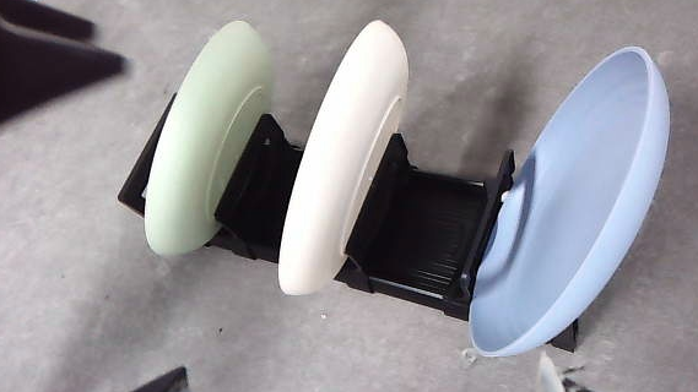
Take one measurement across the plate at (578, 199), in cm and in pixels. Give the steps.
Real size ~ 17.4 cm
Opposite edges: (501, 355), (649, 58)
Size in the image = sqrt((649 - 501)**2 + (355 - 58)**2) = 332 px
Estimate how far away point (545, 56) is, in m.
0.500
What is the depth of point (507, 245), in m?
0.431
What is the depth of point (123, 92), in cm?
67.6
